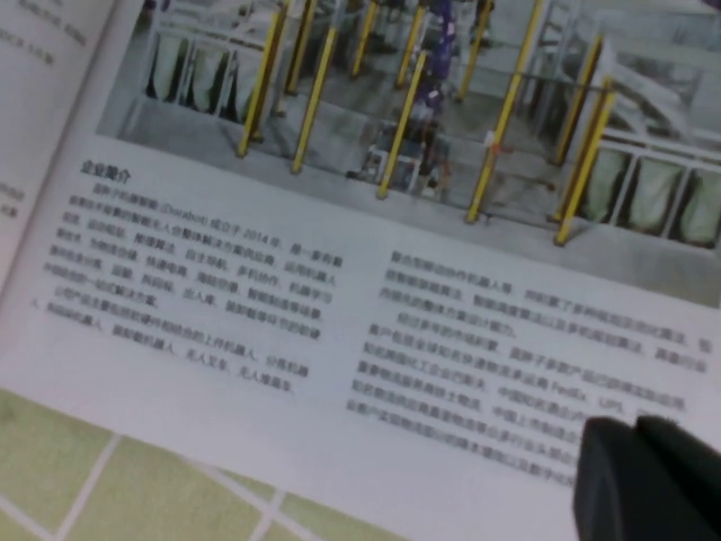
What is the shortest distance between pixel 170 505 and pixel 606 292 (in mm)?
129

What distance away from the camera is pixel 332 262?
0.191 meters

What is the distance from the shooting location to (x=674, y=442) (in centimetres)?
10.4

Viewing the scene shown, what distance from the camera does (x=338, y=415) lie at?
0.183 meters

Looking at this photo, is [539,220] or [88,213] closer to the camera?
[539,220]

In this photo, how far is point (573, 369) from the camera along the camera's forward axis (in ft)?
0.575

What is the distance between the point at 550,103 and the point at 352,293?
0.075 meters

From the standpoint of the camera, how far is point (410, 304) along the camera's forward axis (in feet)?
0.607

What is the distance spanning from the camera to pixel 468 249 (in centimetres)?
18.5

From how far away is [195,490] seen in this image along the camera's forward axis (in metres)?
0.187

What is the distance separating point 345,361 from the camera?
18.5cm

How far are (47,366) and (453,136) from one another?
0.134 meters

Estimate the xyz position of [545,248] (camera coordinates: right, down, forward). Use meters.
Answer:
(0.050, -0.010, 0.182)

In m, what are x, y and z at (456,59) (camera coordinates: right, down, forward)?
(0.028, -0.064, 0.195)

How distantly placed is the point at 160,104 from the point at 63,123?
32mm

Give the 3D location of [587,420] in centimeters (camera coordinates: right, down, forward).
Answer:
(3.8, 2.3, 11.5)

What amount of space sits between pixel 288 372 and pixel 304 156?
62mm

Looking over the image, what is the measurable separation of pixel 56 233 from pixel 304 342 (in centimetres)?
8.4

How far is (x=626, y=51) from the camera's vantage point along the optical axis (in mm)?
188
